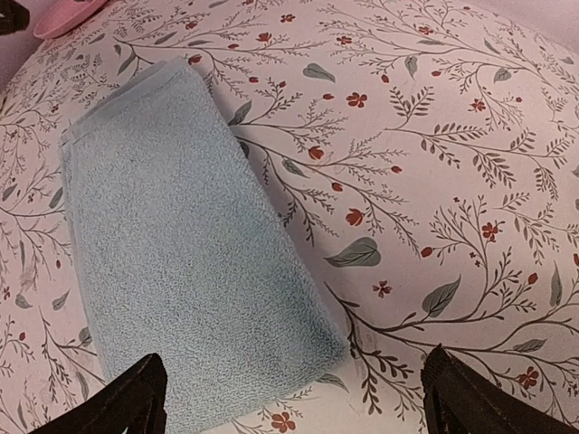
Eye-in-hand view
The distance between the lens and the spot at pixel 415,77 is 0.235m.
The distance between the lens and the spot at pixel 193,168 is 0.220m.
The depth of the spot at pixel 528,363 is 0.145m.
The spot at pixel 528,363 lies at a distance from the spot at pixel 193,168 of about 0.275m.
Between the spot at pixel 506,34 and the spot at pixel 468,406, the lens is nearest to the spot at pixel 468,406.
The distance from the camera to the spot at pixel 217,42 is 0.283m.
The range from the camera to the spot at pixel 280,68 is 0.255m.
